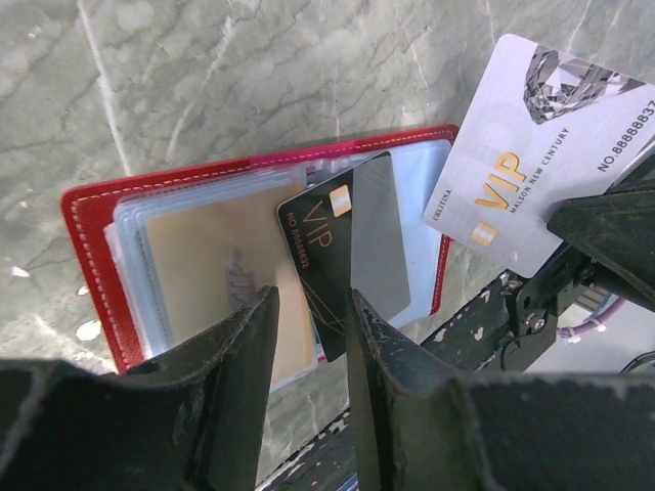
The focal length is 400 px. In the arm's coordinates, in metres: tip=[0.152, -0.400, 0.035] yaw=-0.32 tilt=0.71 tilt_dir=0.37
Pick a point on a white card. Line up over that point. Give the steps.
White card: at (556, 125)
Spot straight below the gripper: (308, 281)
Offset right in the image ≈ 0.068 m
Offset up in the image ≈ 0.061 m
Image right, in the arm's axes = (cos(yaw), sin(yaw)) = (cos(-0.32), sin(-0.32)) = (0.949, -0.315)
Image up, in the arm's axes = (-sin(yaw), cos(yaw)) = (0.315, 0.949)
Move = offset right × image right + offset up × image up = 0.068 × (0.949, -0.315) + 0.061 × (0.315, 0.949) = (0.084, 0.036) m
Goal = tip + move = (0.152, -0.400) + (0.084, 0.036) = (0.236, -0.364) m
Distance to move = √(0.084² + 0.036²) = 0.091 m
Lined up to begin with (within 0.02 m)? 0.091 ≥ 0.02, so no
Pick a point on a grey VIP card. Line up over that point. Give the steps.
Grey VIP card: at (379, 265)
Spot straight below the gripper: (308, 281)
Offset right in the image ≈ 0.037 m
Offset up in the image ≈ -0.004 m
Image right, in the arm's axes = (cos(yaw), sin(yaw)) = (cos(-0.32), sin(-0.32)) = (0.949, -0.315)
Image up, in the arm's axes = (-sin(yaw), cos(yaw)) = (0.315, 0.949)
Move = offset right × image right + offset up × image up = 0.037 × (0.949, -0.315) + (-0.004) × (0.315, 0.949) = (0.034, -0.015) m
Goal = tip + move = (0.152, -0.400) + (0.034, -0.015) = (0.186, -0.415) m
Distance to move = √(0.034² + (-0.015)²) = 0.037 m
Lined up to begin with (within 0.02 m)? 0.037 ≥ 0.02, so no
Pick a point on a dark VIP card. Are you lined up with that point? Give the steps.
Dark VIP card: at (342, 229)
Spot straight below the gripper: (308, 281)
Offset right in the image ≈ 0.016 m
Offset up in the image ≈ 0.019 m
Image right, in the arm's axes = (cos(yaw), sin(yaw)) = (cos(-0.32), sin(-0.32)) = (0.949, -0.315)
Image up, in the arm's axes = (-sin(yaw), cos(yaw)) = (0.315, 0.949)
Move = offset right × image right + offset up × image up = 0.016 × (0.949, -0.315) + 0.019 × (0.315, 0.949) = (0.021, 0.013) m
Goal = tip + move = (0.152, -0.400) + (0.021, 0.013) = (0.173, -0.387) m
Distance to move = √(0.021² + 0.013²) = 0.025 m
Lined up (within 0.02 m)? 0.025 ≥ 0.02, so no
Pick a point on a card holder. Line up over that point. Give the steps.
Card holder: at (89, 205)
Spot straight below the gripper: (308, 281)
Offset right in the image ≈ -0.068 m
Offset up in the image ≈ 0.043 m
Image right, in the arm's axes = (cos(yaw), sin(yaw)) = (cos(-0.32), sin(-0.32)) = (0.949, -0.315)
Image up, in the arm's axes = (-sin(yaw), cos(yaw)) = (0.315, 0.949)
Move = offset right × image right + offset up × image up = -0.068 × (0.949, -0.315) + 0.043 × (0.315, 0.949) = (-0.051, 0.062) m
Goal = tip + move = (0.152, -0.400) + (-0.051, 0.062) = (0.101, -0.338) m
Distance to move = √((-0.051)² + 0.062²) = 0.080 m
Lined up to begin with (within 0.02 m)? 0.080 ≥ 0.02, so no
